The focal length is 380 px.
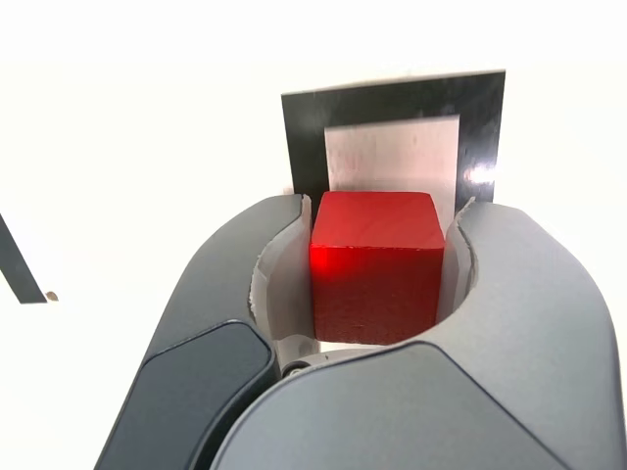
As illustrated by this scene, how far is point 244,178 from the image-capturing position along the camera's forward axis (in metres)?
0.19

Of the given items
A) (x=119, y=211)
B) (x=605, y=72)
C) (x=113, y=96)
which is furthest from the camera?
(x=119, y=211)

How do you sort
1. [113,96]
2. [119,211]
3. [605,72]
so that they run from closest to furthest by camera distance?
[605,72], [113,96], [119,211]

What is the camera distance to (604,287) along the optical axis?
203 mm

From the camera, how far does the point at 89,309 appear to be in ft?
0.80

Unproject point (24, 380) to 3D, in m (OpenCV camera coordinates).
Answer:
(-0.212, 0.107, 0.279)

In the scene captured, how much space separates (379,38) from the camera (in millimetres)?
160

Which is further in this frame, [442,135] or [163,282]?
[163,282]

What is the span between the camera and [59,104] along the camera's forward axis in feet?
0.61

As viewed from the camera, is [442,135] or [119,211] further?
[119,211]

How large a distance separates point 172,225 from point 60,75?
0.09 m

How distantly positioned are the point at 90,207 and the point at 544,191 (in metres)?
0.23

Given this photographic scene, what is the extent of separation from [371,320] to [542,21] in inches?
5.45

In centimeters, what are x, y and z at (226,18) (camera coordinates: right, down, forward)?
(-3.6, -9.3, 16.2)

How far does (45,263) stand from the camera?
0.23 meters

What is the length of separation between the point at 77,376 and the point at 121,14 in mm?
241

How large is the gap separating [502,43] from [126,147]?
179mm

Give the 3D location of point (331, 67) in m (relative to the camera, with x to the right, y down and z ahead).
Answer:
(0.009, -0.074, 0.167)

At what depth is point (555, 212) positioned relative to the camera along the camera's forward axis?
18.7 centimetres

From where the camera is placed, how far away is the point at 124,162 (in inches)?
7.69

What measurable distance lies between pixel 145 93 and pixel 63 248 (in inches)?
4.32

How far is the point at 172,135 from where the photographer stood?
18.7 centimetres
